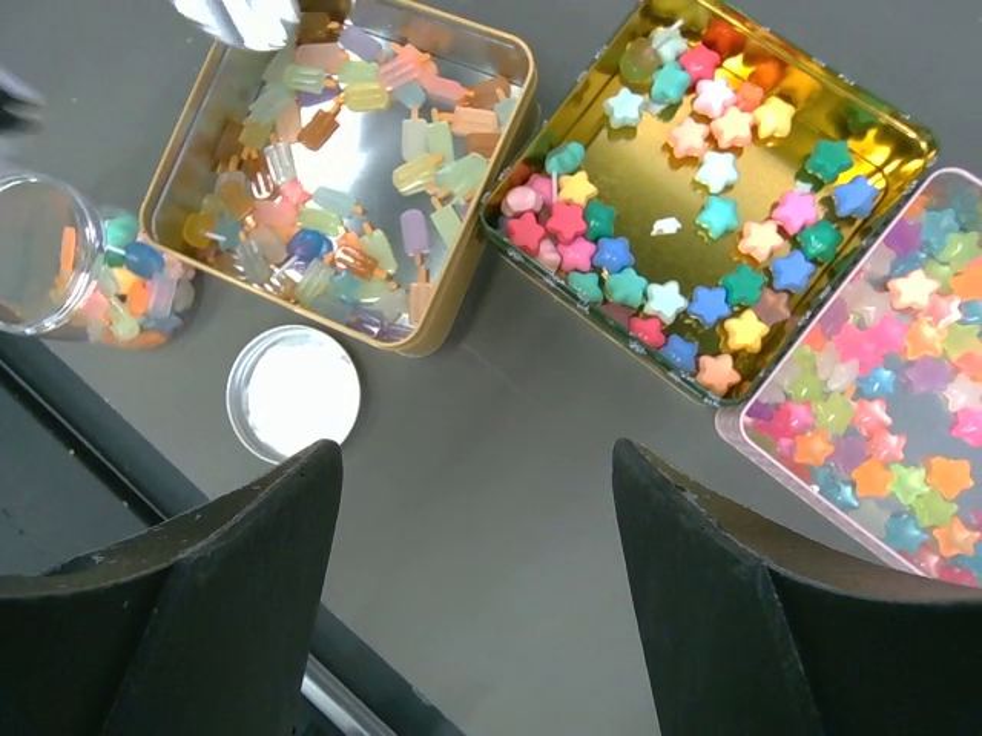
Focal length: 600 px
Does the shiny metal scoop at pixel (243,23) sit on the left-hand side of the gripper in this picture?
yep
Need depth of the shiny metal scoop at pixel (243,23) from the camera.
around 24.5 centimetres
